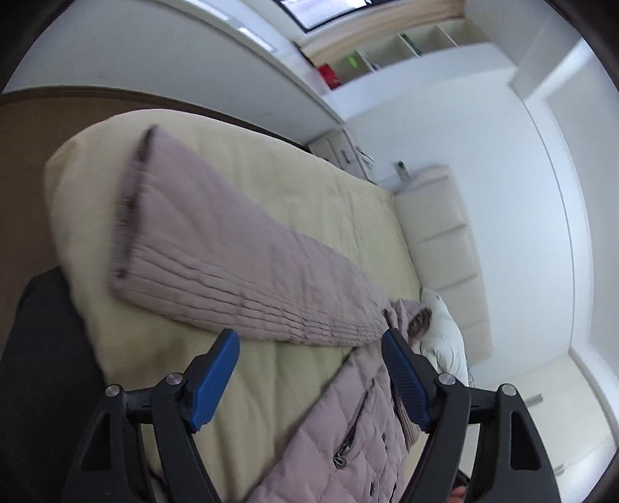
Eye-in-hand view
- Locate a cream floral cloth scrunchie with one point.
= Cream floral cloth scrunchie not found
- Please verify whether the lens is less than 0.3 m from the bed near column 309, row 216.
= No
